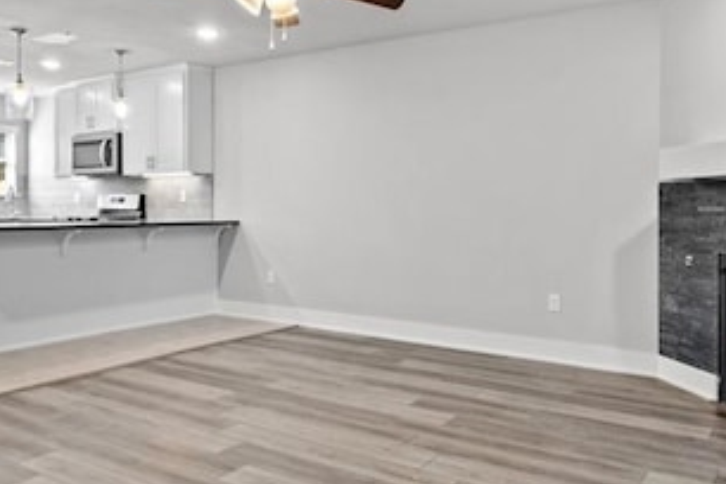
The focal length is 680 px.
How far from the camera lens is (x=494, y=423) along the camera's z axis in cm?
366

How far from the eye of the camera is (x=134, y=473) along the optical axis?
3.01 meters

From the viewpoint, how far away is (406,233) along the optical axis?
581cm

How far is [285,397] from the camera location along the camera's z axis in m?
4.15

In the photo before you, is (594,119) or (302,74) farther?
(302,74)

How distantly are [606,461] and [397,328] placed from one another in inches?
114

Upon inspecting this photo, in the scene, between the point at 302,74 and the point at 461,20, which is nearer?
the point at 461,20

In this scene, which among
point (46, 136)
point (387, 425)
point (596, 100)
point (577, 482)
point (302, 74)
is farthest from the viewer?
point (46, 136)

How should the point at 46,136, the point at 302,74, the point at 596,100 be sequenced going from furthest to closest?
the point at 46,136 → the point at 302,74 → the point at 596,100

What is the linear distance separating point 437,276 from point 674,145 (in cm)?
211

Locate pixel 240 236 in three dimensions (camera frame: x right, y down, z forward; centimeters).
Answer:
(-125, -7, 703)

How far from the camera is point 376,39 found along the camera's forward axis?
578 cm

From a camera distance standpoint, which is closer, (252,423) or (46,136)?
(252,423)

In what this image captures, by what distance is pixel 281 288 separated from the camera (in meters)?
6.70

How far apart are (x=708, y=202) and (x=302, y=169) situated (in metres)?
3.62

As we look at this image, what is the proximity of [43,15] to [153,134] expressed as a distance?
7.18 ft

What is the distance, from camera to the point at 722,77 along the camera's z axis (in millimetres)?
3903

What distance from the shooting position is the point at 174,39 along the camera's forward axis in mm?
5826

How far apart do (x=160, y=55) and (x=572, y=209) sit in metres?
4.13

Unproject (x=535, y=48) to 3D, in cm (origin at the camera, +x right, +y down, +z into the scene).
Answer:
(129, -146, 504)

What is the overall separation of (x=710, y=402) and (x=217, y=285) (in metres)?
4.83

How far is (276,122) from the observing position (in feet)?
21.8

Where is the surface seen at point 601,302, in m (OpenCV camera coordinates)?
(1.70, 0.42, 4.85)
